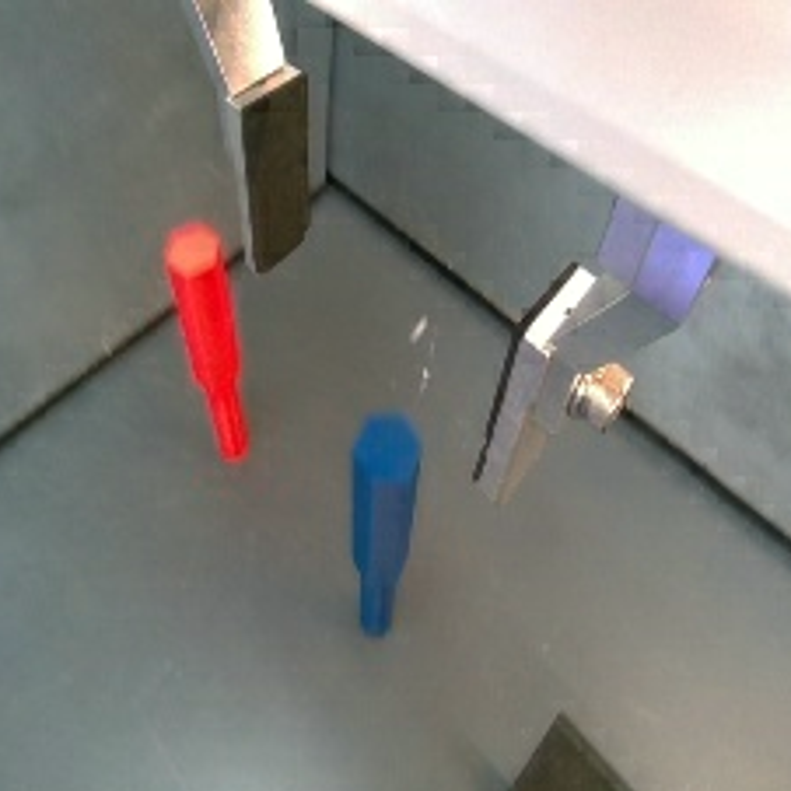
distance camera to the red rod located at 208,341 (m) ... 0.236
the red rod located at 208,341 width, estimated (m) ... 0.021
